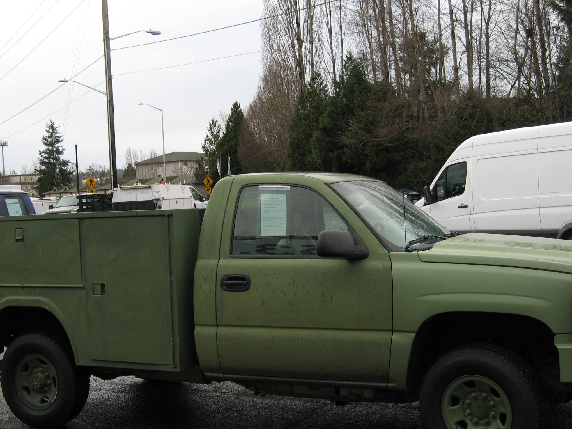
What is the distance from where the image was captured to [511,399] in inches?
149

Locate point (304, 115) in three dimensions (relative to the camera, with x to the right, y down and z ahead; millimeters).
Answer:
(1283, -6971, 43964)

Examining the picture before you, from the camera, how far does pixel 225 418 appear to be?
17.1 ft

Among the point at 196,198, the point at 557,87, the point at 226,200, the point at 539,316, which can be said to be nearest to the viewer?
the point at 539,316

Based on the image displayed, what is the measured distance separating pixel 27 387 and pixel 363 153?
2830 cm

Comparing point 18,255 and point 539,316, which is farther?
point 18,255

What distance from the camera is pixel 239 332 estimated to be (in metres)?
4.30

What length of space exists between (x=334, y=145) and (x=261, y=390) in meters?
32.1

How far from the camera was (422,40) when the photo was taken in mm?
28944

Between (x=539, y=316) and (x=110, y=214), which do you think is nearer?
(x=539, y=316)

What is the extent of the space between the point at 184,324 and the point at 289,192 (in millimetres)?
1206

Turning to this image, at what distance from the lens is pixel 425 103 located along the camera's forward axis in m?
28.7

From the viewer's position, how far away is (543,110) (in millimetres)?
24752

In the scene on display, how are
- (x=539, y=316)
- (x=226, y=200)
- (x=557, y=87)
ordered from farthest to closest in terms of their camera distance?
1. (x=557, y=87)
2. (x=226, y=200)
3. (x=539, y=316)

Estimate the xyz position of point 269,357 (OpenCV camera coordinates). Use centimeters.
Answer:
(-11, 96, 424)

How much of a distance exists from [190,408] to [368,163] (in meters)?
27.6

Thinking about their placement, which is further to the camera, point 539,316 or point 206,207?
point 206,207

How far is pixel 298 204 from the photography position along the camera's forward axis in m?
4.37

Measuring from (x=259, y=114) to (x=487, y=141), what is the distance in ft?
166

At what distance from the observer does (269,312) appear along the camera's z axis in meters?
4.23

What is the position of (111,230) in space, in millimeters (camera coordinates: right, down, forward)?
(-1296, 122, 4611)

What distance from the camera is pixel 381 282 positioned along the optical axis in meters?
4.01

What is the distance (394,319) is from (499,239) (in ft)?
3.70
